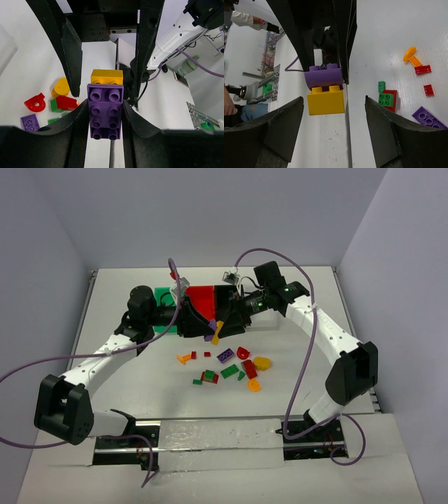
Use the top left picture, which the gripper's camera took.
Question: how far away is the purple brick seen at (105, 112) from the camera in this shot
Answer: 134 millimeters

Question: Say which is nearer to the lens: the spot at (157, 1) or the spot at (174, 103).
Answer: the spot at (157, 1)

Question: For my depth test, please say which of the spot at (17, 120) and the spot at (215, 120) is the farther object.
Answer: the spot at (215, 120)

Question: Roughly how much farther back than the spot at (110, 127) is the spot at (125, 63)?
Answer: 555 millimeters

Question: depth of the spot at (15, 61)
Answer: 401 millimeters

